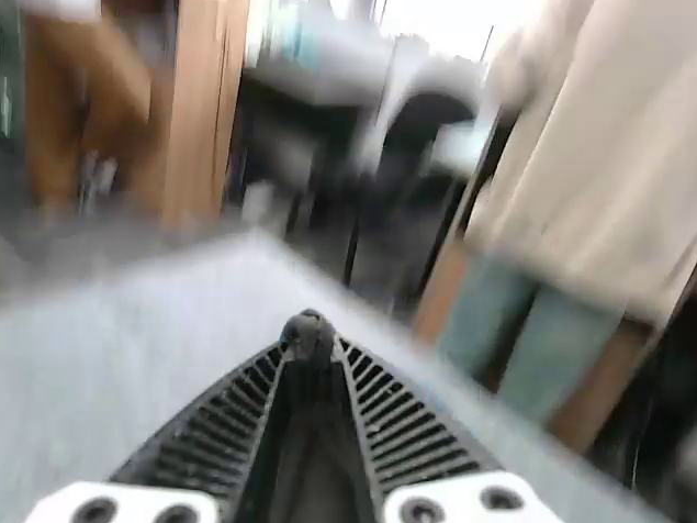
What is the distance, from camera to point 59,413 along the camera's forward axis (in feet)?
1.553

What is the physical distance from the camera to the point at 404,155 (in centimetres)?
209.4

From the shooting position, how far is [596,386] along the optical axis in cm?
114.5

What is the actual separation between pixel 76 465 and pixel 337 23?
7.622ft

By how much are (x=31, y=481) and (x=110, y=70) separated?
165.3cm

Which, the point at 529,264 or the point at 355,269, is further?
the point at 355,269

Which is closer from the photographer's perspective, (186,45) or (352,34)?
(186,45)

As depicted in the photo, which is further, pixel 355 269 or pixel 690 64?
pixel 355 269

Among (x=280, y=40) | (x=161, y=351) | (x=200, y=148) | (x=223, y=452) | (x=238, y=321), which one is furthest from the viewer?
(x=280, y=40)

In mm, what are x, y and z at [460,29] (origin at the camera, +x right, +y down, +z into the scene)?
(472, -979, 2120)

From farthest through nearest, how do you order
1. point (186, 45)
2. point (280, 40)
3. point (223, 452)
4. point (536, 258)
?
point (280, 40), point (186, 45), point (536, 258), point (223, 452)

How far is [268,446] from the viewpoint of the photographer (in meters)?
0.097

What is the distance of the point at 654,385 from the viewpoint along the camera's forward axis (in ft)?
4.681

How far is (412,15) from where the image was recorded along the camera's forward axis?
221.5 cm

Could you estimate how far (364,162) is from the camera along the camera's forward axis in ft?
7.761

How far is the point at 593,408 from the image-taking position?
1170 millimetres

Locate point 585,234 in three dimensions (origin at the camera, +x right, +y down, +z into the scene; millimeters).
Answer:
(397, -45, 850)

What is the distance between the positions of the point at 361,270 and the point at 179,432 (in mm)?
2209

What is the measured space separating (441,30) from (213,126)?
1.060 meters

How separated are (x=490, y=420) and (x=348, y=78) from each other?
2016 millimetres

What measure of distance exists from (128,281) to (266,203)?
183.0cm

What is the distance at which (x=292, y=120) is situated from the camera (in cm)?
224.3

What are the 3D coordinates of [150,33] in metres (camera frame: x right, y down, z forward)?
(-0.753, -0.867, 1.886)
